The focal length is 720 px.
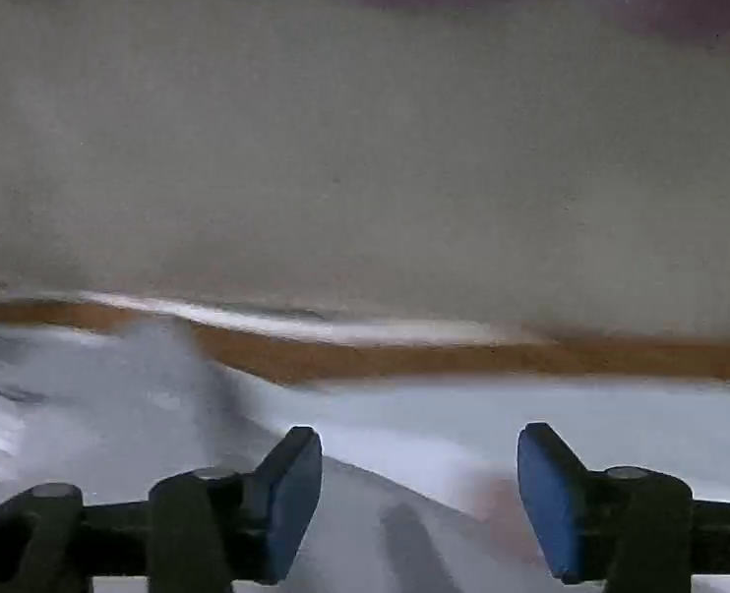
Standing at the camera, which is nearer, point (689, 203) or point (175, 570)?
point (175, 570)

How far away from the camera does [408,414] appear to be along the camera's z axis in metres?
0.247

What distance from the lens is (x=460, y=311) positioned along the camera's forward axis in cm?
26.1

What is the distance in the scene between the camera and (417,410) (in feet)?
0.811

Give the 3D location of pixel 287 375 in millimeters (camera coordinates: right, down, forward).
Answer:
(-29, 30, 274)

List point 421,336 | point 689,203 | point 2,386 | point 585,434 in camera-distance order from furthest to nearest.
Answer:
point 2,386 → point 421,336 → point 585,434 → point 689,203

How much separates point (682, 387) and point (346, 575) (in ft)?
0.406

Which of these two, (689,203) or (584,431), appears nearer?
(689,203)

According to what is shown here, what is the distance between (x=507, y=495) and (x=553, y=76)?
0.125 meters

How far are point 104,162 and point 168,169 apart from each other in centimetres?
3.0

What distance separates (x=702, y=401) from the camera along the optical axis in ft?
0.712

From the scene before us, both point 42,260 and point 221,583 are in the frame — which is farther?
point 42,260

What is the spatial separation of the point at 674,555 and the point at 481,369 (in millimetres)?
173

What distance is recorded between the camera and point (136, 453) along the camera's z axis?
10.63 inches

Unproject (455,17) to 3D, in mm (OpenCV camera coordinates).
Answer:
(21, -66, 163)

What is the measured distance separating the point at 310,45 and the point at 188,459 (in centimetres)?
15.6

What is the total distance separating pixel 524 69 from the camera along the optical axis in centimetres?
17.0

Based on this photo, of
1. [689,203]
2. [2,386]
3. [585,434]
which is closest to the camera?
[689,203]

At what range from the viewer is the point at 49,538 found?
8.3 cm

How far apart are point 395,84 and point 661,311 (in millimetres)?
116

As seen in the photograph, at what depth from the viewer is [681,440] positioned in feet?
0.694

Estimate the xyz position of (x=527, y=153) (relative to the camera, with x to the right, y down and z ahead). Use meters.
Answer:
(0.044, -0.039, 0.194)

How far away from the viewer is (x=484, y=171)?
0.672 feet
